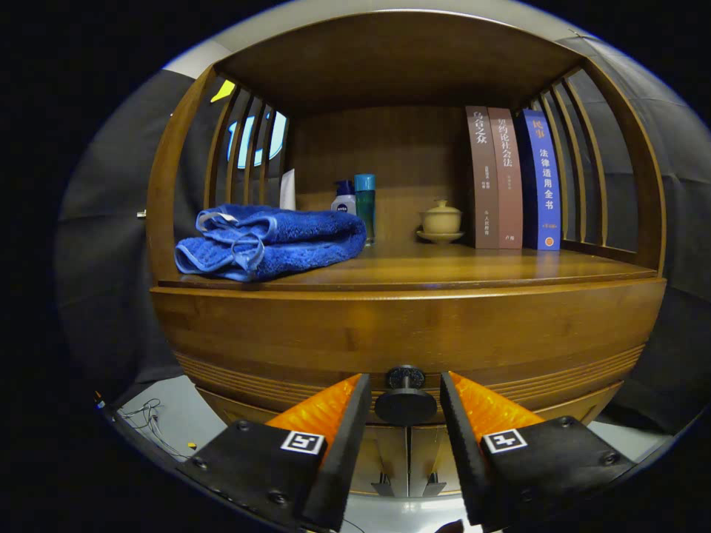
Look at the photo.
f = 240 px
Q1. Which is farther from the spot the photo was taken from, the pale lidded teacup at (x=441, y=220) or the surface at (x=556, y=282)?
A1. The pale lidded teacup at (x=441, y=220).

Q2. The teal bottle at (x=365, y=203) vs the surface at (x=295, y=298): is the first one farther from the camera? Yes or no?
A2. Yes.

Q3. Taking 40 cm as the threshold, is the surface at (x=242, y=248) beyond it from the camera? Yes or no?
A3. No.

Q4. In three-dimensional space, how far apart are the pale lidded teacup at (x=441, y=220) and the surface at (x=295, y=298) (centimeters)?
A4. 29.9 cm.

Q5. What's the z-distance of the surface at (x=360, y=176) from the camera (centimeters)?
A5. 38.8 cm.

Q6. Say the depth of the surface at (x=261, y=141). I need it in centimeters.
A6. 38.6 cm.

